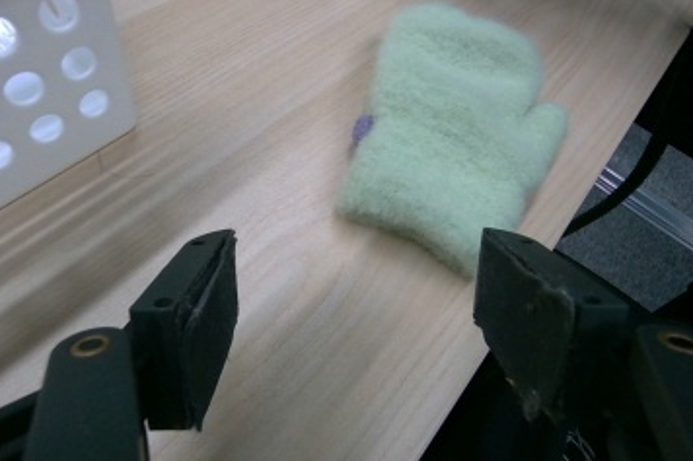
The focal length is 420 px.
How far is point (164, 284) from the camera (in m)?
0.07
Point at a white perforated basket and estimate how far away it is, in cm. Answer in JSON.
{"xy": [22, 96], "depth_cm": 10.5}
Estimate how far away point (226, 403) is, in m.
0.11
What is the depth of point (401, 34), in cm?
16.7
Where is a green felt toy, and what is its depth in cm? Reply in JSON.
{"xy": [458, 146], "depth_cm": 14.9}
